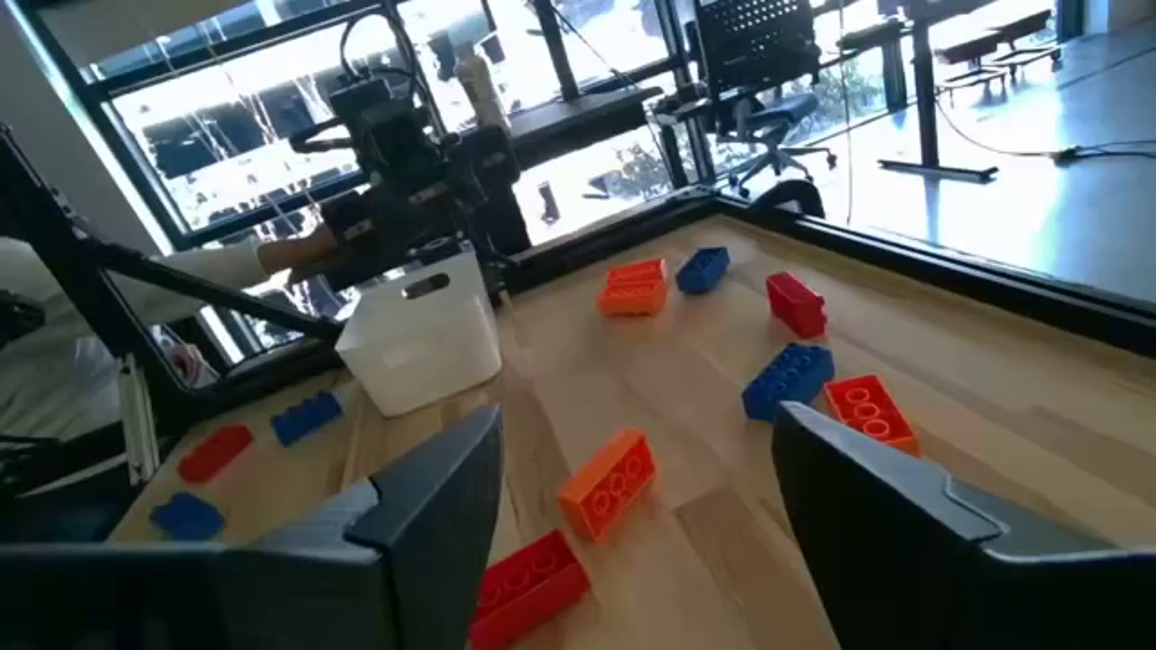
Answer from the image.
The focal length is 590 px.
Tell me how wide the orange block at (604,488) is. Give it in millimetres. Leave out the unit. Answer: 34
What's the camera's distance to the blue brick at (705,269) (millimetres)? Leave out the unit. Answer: 592
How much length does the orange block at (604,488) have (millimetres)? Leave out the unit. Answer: 67
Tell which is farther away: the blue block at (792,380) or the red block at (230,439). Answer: red block
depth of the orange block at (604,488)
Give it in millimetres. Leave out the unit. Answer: 340
